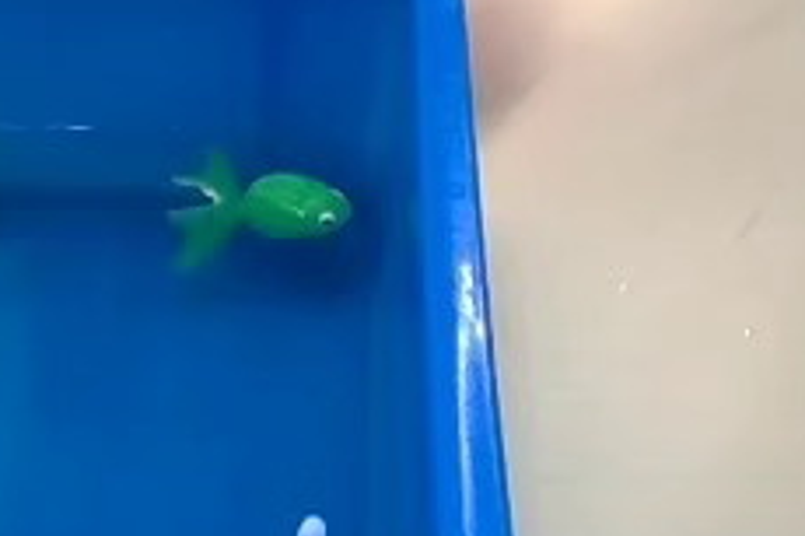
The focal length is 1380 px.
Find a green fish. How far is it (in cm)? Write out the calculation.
Position in the image: (292, 211)
Opposite edges: (172, 217), (321, 182)
Size in the image = √((321 - 172)² + (217 - 182)²) = 153 px
Real size ≈ 3.6 cm
Distance = focal length · real size / size in the image = 1380 · 3.6 / 153 = 32.5 cm
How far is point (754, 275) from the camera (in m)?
0.330
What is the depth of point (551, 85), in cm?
39.4
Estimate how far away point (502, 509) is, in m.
0.188
